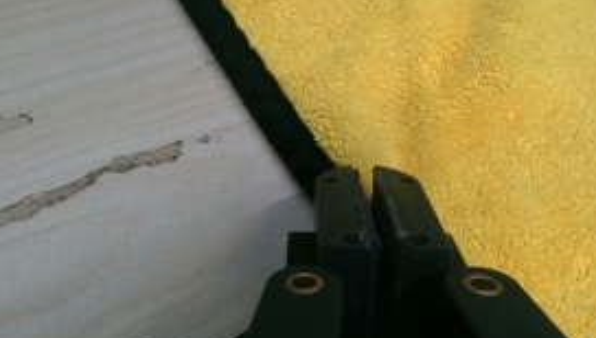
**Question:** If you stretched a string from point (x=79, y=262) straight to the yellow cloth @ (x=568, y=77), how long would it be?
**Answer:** Roughly 15.0 cm.

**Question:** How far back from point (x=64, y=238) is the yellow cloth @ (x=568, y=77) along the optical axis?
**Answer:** Roughly 4.2 cm.

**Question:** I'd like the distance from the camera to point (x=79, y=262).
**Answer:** Roughly 10.5 cm.

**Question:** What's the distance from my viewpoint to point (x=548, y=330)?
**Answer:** Roughly 6.0 cm.

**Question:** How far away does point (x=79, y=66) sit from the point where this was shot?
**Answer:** Roughly 13.1 cm.

